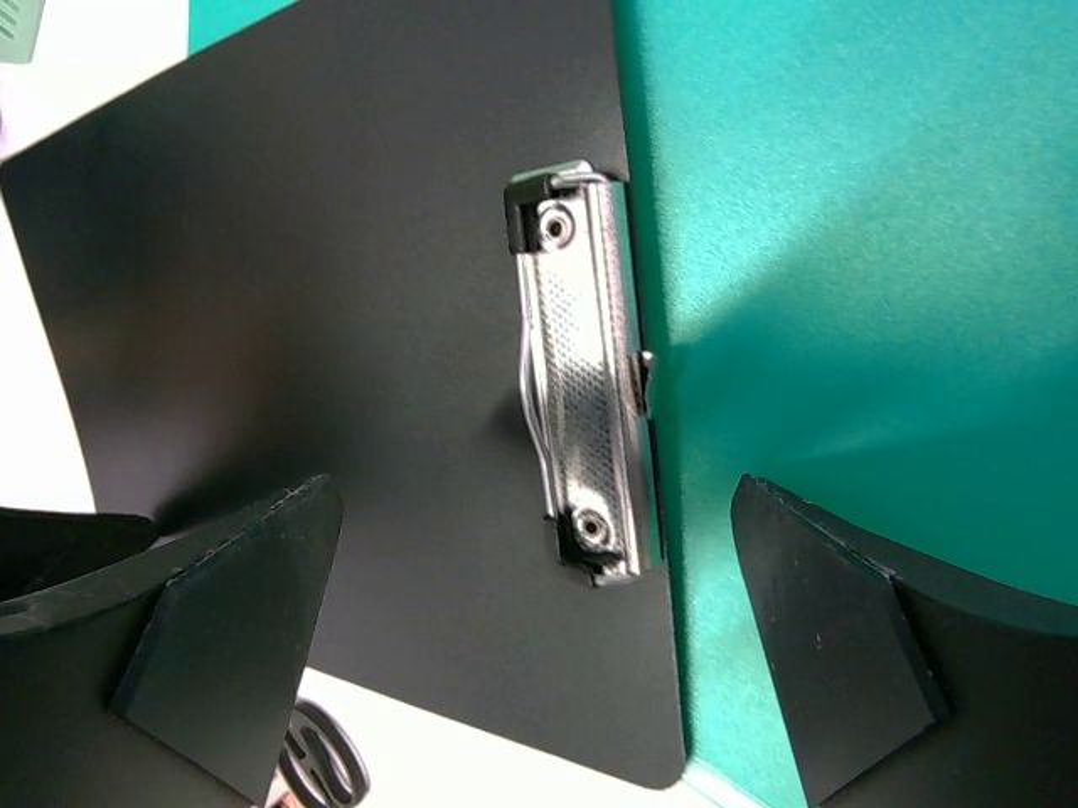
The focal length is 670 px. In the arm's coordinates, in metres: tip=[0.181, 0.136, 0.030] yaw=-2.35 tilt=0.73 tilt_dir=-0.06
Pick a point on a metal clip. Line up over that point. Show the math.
Metal clip: pixel (585, 394)
Where the gripper would land: (567, 467)
Error right in the image ≈ 0.005 m
Error up in the image ≈ 0.019 m
Image right, in the arm's axes = (cos(yaw), sin(yaw)) = (cos(-2.35), sin(-2.35)) = (-0.703, -0.711)
Image up, in the arm's axes = (-sin(yaw), cos(yaw)) = (0.711, -0.703)
Move = error right * image right + error up * image up = 0.005 * (-0.703, -0.711) + 0.019 * (0.711, -0.703) = (0.010, -0.017) m
Target = tip + move = (0.181, 0.136) + (0.010, -0.017) = (0.191, 0.119) m
Distance to move = sqrt(0.010^2 + (-0.017)^2) = 0.01972 m
Lined up before the move (within 0.02 m)? 0.01972 < 0.02, so yes
